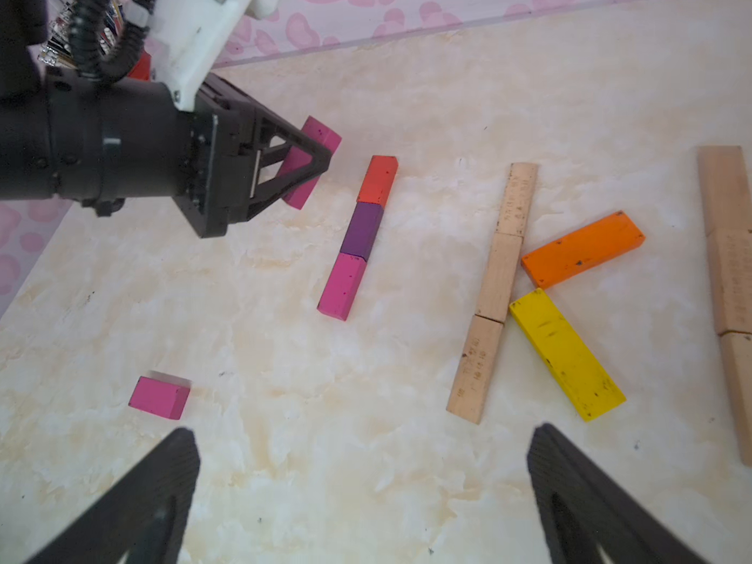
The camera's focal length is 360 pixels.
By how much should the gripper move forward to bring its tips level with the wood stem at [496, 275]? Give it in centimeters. Estimated 20.8 centimeters.
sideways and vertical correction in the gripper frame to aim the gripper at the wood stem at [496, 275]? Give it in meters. You'd move 0.120 meters to the right and 0.078 meters down.
